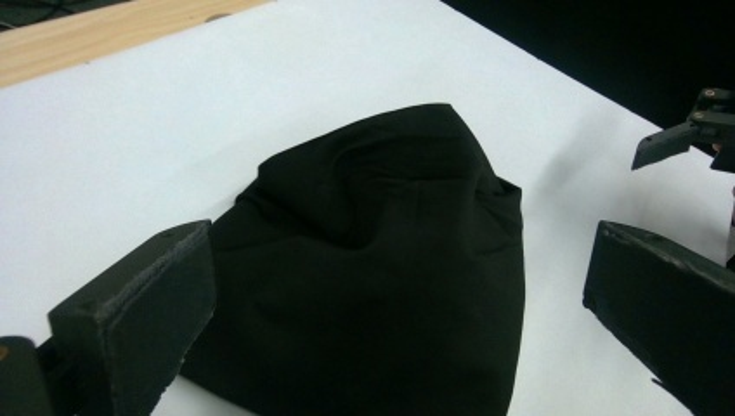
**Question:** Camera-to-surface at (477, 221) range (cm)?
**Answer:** 21.9 cm.

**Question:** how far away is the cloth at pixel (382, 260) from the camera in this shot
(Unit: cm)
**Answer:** 17.1 cm.

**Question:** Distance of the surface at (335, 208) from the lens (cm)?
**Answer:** 21.6 cm.

